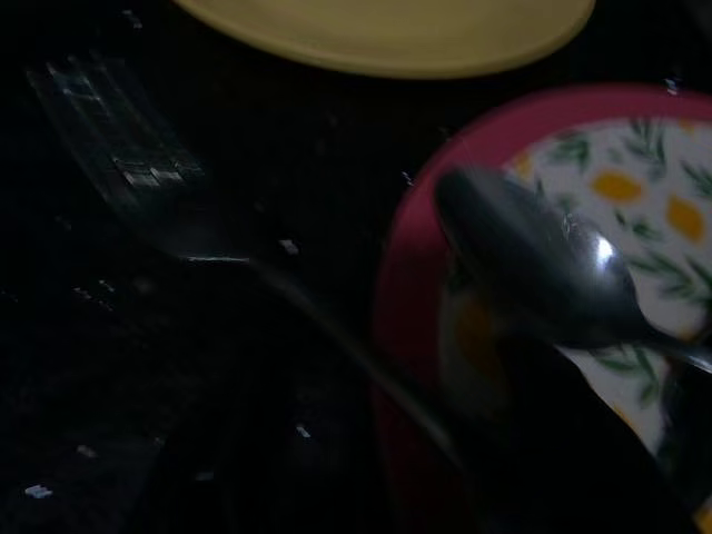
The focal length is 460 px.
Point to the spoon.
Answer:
(535, 268)

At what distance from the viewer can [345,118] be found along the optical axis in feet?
0.53

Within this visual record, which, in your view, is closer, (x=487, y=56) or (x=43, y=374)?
(x=43, y=374)

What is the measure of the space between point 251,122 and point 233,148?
14 millimetres

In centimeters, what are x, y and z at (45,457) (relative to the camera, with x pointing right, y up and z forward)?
(-7.1, -4.5, 10.1)

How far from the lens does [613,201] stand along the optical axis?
0.15m

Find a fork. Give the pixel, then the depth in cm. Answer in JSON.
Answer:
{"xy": [145, 167], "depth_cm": 13.2}

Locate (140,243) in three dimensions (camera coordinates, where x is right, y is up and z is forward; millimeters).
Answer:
(-61, 5, 125)

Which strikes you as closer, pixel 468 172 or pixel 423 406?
pixel 423 406

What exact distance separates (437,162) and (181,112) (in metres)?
0.09

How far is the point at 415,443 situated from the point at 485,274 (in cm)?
5.3

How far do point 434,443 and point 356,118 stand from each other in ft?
0.39

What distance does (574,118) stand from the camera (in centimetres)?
15.6

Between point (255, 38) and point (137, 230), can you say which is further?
point (255, 38)

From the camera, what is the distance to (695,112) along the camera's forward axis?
0.16 m

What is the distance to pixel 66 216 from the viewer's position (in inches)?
5.06

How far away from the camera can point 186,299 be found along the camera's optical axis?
0.390 ft

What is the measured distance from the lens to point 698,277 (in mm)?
144

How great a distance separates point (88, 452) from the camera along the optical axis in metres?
0.10
